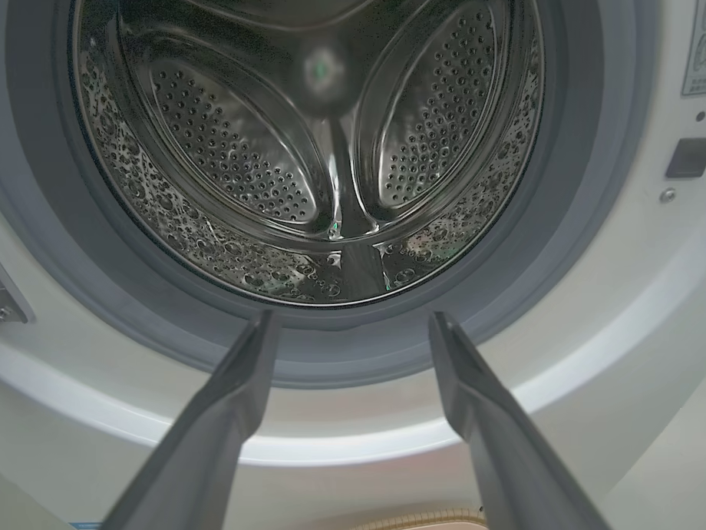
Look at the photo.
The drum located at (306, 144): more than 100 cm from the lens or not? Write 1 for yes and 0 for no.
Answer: 0
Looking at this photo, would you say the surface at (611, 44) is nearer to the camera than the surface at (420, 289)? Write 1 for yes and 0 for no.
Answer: 1
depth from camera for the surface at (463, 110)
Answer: 49.5 cm.
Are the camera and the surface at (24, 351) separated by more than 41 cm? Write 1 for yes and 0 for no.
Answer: 0
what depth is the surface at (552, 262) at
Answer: 22.3 cm.
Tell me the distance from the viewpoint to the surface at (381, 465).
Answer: 29.6 cm.
